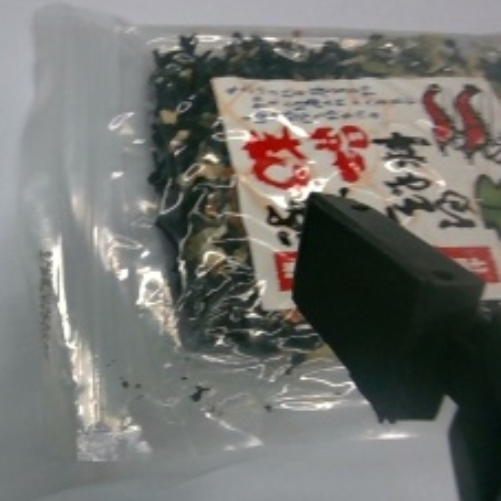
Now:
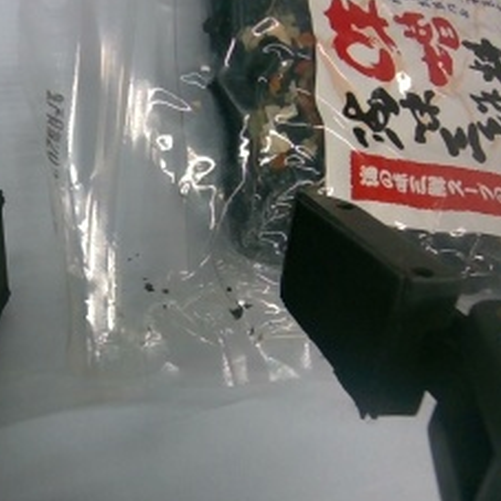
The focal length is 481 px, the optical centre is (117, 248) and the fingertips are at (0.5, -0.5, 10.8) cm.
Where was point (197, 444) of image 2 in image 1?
out of view
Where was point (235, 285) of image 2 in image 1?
[190, 374]
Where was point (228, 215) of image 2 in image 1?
[177, 321]
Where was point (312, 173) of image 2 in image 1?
[244, 275]
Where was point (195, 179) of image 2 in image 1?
[146, 298]
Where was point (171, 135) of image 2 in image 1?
[126, 268]
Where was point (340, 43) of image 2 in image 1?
[258, 168]
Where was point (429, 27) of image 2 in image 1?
[338, 136]
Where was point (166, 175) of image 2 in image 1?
[125, 299]
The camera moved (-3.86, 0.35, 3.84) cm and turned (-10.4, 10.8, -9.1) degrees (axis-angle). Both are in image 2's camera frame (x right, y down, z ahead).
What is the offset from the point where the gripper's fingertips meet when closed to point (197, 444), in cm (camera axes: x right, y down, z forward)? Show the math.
In image 1: out of view, so can't triangulate
Depth ≈ 11.5 cm
Right of the camera = (x - centre x) * depth / focal length = (197 - 117) * 11.5 / 481 = 1.9 cm
Down from the camera = (y - centre y) * depth / focal length = (444 - 248) * 11.5 / 481 = 4.7 cm
Offset = (right, down, depth) - fingertips = (1.9, 4.7, 11.5) - (0.5, -0.5, 10.8) = (1.4, 5.2, 0.7) cm
Is that point where the fingertips would close? no
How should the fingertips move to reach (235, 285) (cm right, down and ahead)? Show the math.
In image 1: (190, 374)
Lens distortion: small
With the camera's turn undone = (190, 374) rotated by (10.4, -10.8, 9.1) degrees = (85, 286)
Disparity in x = 85 - 235 = -150 px
Pixels from centre = 85 - 117 = -32 px
Depth = (focal length * move right - pixels from centre * move ahead) / disparity = (481 * (-3.86) - (-32) * 3.84) / (-150) = (-1856.66 - (-122.88)) / (-150) = -1733.78 / (-150) = 11.6 cm
Right of the camera = (x - centre x) * depth / focal length = (235 - 117) * 11.6 / 481 = 2.8 cm
Down from the camera = (y - centre y) * depth / focal length = (285 - 248) * 11.6 / 481 = 0.9 cm
Offset = (right, down, depth) - fingertips = (2.8, 0.9, 11.6) - (0.5, -0.5, 10.8) = (2.3, 1.4, 0.8) cm
Is that point where the fingertips would close? maybe
